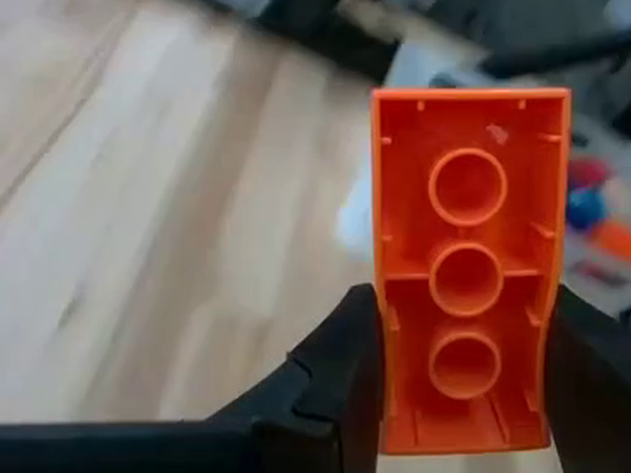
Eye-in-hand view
In this image, the depth of the surface at x=4, y=128 is roughly 36 cm.
The z-distance from the camera to the surface at x=543, y=63 is 51 cm.
The distance between the camera and the surface at x=167, y=160 comes out to 40 cm.
